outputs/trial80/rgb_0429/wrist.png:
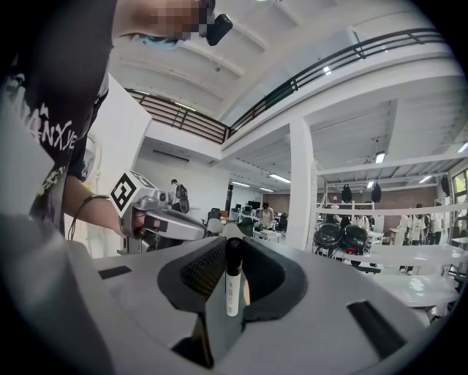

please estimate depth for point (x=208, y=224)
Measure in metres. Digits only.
1.92
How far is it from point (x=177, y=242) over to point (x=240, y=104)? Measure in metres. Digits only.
5.10
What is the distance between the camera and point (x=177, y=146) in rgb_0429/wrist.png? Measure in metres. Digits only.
2.79
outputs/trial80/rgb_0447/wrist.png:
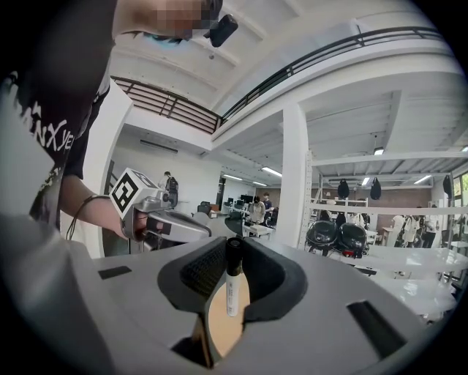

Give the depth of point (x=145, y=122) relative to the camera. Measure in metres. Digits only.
2.13
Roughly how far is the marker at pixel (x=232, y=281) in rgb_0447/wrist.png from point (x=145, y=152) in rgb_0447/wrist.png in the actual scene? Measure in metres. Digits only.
4.34
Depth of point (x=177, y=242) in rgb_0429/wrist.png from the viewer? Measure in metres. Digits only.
0.20
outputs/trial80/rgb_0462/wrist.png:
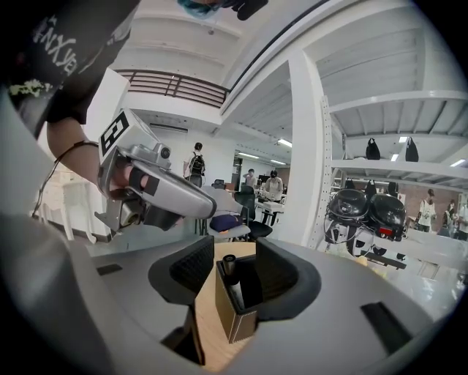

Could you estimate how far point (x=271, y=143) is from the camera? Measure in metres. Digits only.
4.23
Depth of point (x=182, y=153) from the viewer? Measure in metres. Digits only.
3.59
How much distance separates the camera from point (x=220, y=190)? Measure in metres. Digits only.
1.44
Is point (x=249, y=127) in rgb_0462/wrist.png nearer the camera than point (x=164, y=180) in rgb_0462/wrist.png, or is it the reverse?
point (x=164, y=180) in rgb_0462/wrist.png
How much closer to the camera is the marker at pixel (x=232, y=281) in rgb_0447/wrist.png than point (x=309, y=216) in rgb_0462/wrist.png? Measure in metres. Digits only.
0.56
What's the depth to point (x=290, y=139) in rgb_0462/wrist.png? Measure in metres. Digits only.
3.66
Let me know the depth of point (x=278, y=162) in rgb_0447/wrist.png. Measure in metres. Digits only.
3.86
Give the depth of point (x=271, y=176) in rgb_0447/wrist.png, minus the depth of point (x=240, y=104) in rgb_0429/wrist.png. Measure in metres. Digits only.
1.23
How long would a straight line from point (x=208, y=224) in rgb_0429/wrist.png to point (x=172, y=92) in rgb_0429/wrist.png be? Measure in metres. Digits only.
6.64
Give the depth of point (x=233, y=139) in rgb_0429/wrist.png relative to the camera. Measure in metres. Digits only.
2.74
